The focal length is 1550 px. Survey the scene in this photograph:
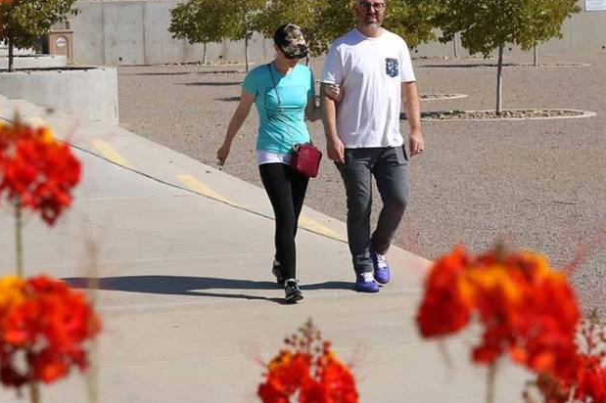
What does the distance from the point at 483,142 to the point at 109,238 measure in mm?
10434

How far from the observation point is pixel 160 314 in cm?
796

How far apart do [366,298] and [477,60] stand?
37506mm

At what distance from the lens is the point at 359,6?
8226 millimetres

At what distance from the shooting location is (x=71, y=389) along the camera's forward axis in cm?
642

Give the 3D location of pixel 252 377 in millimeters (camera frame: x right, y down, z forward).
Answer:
(-216, 746, 6628)

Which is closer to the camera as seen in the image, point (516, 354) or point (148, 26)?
point (516, 354)

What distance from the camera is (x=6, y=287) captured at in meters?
1.80

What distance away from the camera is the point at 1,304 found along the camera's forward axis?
1.75 metres

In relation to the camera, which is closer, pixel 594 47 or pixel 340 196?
pixel 340 196

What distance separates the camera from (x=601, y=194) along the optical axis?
47.3 ft

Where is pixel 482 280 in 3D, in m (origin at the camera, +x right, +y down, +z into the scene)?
(0.17, 0.08, 1.48)

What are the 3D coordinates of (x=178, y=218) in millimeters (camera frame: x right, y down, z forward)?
(-877, 120, 10993)

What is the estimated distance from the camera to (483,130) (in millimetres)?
21758

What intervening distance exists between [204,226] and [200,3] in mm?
33395

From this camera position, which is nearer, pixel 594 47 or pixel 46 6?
pixel 46 6

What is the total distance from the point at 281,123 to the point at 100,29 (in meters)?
40.1

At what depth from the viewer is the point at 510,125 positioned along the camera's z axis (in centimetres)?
2240

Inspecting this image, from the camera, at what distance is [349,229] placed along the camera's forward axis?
853 cm

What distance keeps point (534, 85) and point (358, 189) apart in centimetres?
2432

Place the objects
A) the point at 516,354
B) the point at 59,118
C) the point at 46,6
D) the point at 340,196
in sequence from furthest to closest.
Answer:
1. the point at 46,6
2. the point at 59,118
3. the point at 340,196
4. the point at 516,354

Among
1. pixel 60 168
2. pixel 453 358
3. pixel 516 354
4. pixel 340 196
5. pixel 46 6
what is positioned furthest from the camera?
pixel 46 6

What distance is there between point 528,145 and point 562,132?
5.73 feet
